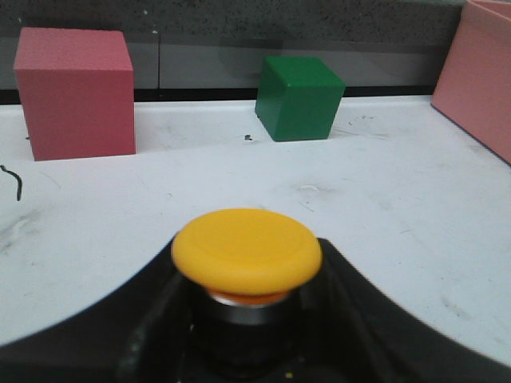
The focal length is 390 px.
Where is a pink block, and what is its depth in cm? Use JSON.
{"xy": [73, 72], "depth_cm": 21.5}
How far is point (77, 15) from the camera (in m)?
0.263
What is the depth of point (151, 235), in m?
0.207
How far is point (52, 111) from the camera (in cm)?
22.4
